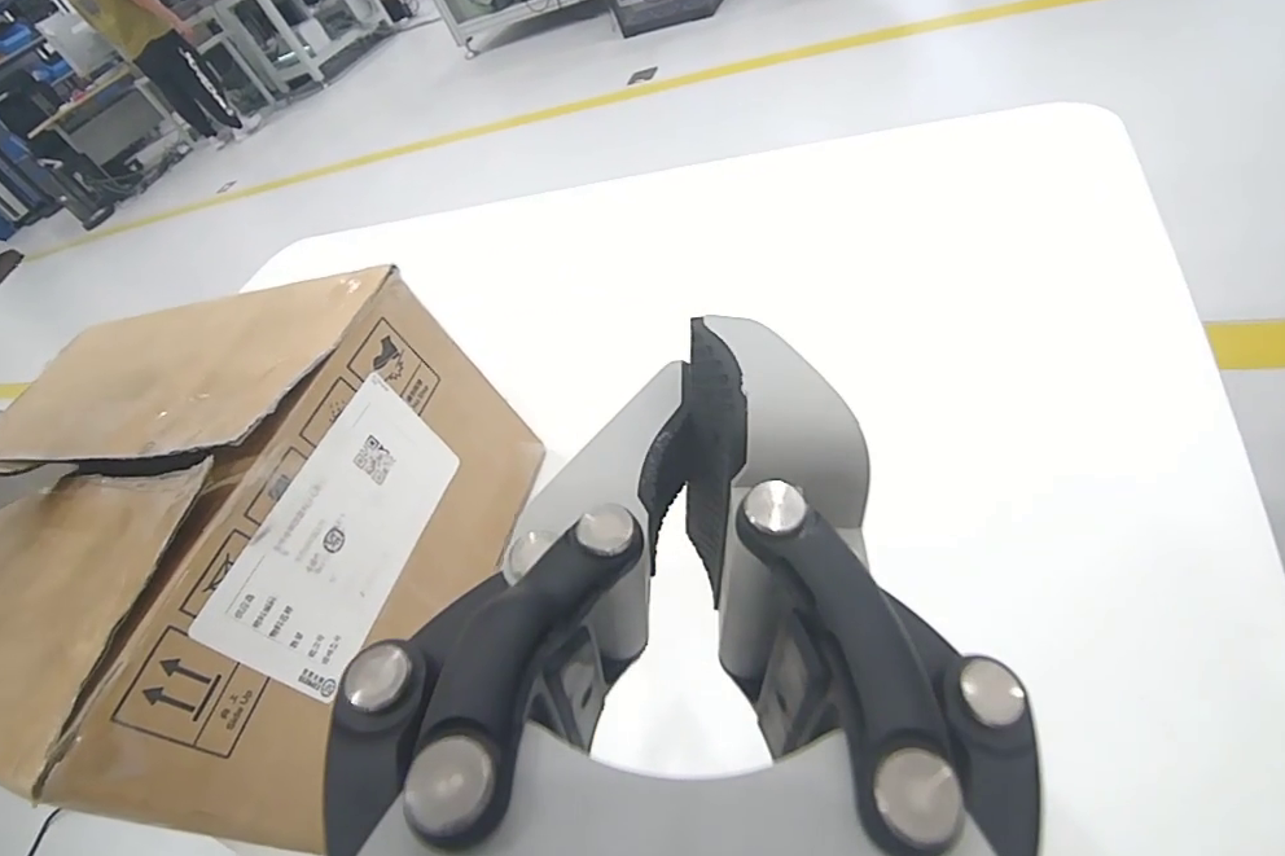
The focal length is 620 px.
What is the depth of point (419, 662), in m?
0.07
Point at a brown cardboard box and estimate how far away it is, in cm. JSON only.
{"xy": [44, 658], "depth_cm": 20.1}
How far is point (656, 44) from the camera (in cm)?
263.3
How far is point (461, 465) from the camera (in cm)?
34.5
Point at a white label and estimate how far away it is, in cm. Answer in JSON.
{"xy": [298, 601], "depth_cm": 25.3}
